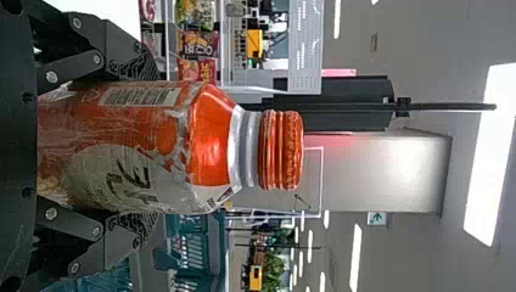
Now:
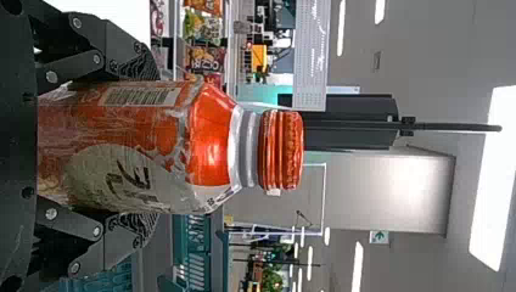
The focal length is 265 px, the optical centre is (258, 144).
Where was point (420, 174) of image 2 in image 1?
[416, 155]
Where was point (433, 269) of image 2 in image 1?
[429, 247]
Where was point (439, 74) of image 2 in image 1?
[436, 55]
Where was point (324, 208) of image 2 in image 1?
[322, 191]
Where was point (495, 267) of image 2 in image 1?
[488, 242]
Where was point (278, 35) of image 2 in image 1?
[273, 19]
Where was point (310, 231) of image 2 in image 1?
[309, 214]
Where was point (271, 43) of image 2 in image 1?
[267, 27]
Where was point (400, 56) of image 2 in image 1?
[397, 37]
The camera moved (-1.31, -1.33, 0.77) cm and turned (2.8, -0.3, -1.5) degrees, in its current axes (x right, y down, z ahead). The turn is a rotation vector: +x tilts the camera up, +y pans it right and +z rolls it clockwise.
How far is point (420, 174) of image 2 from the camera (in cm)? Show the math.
Match in image 1: (416, 155)
Lens distortion: small
Corrected for the turn = (416, 155) rotated by (-2.8, 0.3, 1.5) degrees = (418, 172)
Shift in x = 418 - 420 = -2 px, too small to triangulate
Depth by eye ≈ 227.6 cm
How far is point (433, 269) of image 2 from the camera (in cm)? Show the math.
Match in image 1: (429, 247)
Lens distortion: small
Corrected for the turn = (429, 247) rotated by (-2.8, 0.3, 1.5) degrees = (432, 267)
Shift in y = 267 - 269 = -2 px, too small to triangulate
Depth by eye ≈ 245.9 cm
